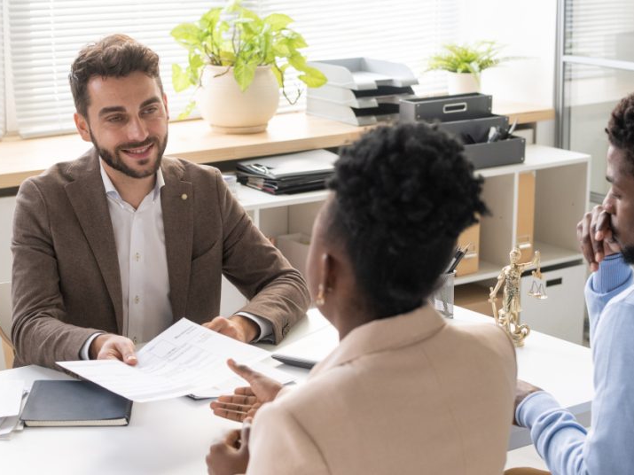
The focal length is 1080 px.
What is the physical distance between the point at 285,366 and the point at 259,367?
7cm

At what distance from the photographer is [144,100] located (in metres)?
2.44

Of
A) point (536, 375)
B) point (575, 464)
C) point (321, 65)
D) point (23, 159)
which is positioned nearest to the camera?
point (575, 464)

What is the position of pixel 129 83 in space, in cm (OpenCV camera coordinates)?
(-42, -34, 242)

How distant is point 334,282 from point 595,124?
3287 mm

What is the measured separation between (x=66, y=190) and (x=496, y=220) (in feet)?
6.97

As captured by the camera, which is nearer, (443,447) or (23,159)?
(443,447)

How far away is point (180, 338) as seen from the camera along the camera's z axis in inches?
82.2

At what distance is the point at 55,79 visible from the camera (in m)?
3.83

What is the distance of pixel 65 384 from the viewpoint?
2.04m

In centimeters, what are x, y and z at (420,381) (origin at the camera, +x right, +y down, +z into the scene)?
(12, 16, 120)

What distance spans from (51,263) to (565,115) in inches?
105

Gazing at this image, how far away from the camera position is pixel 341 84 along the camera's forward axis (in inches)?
157

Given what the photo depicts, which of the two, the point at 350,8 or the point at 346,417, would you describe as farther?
the point at 350,8

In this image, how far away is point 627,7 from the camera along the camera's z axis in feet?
13.4

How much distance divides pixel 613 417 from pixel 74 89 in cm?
149

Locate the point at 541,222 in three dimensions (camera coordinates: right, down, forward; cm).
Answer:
(92, -6, 444)

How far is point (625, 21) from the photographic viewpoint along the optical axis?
410 cm

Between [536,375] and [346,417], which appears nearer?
[346,417]

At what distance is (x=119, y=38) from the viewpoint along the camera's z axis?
246 cm

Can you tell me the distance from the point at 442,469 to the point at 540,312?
117 inches

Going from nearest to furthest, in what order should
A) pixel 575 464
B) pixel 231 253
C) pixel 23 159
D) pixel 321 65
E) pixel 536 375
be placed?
pixel 575 464, pixel 536 375, pixel 231 253, pixel 23 159, pixel 321 65

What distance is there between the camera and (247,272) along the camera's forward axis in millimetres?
2562
